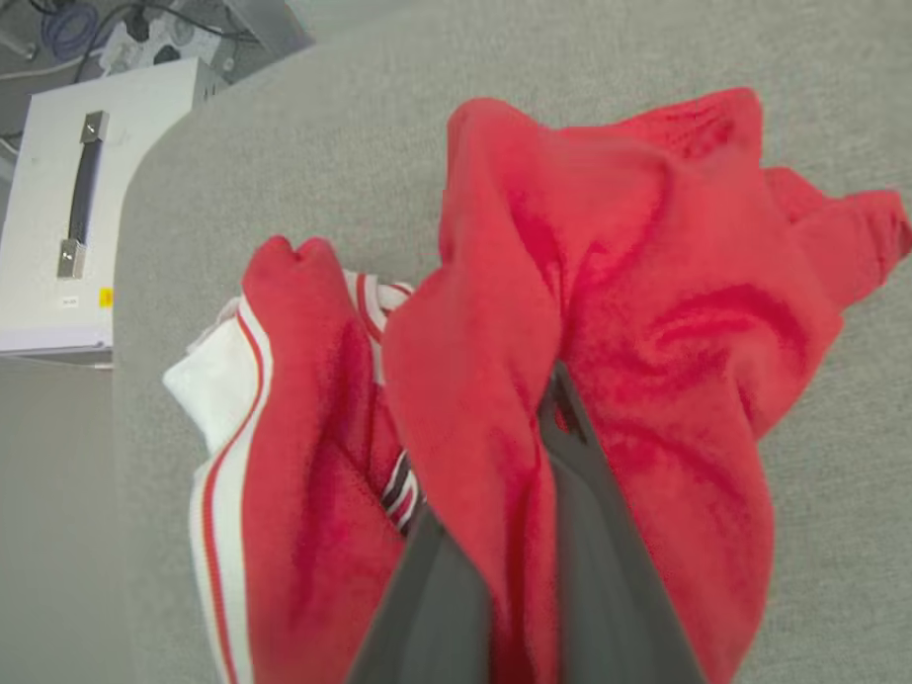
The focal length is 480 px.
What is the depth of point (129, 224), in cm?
27.7
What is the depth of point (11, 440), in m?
0.720
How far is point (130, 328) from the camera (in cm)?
25.8
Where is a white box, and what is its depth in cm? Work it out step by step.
Location: (62, 209)
Edge pixels: (20, 355), (130, 71)
Size in the image = √((130 - 20)² + (355 - 71)²) = 305 px
Actual size ≈ 34.6 cm
Distance from the camera = focal length · actual size / size in the image = 480 · 34.6 / 305 = 54.5 cm
